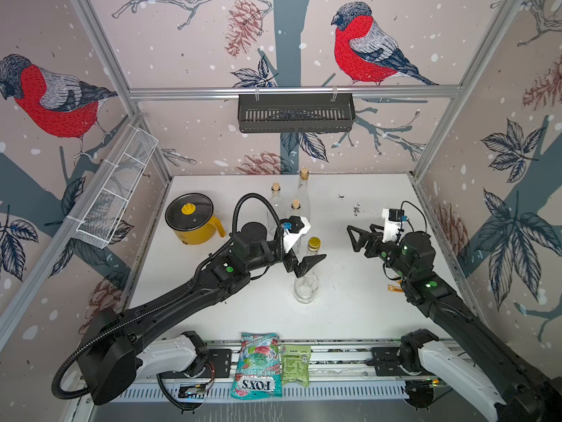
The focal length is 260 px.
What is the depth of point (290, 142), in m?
1.150
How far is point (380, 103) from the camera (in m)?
1.007
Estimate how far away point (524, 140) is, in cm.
68.2
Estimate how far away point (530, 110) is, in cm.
66.3
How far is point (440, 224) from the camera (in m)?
1.105
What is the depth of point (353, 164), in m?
1.224
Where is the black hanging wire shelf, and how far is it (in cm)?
(255, 115), 94.9 cm
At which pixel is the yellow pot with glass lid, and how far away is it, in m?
(192, 221), 0.921 m
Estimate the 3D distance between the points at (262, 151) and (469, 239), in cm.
86.4
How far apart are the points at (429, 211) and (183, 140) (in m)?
1.111
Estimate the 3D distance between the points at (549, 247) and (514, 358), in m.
0.344
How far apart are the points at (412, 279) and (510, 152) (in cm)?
47.4
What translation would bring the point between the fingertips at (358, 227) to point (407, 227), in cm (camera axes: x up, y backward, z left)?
1.3, 12.2, -8.6
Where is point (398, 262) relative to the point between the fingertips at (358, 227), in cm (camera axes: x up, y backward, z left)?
-7.3, 14.1, -5.6
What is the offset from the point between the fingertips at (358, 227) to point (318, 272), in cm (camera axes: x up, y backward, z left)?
-14.6, -2.6, 11.7
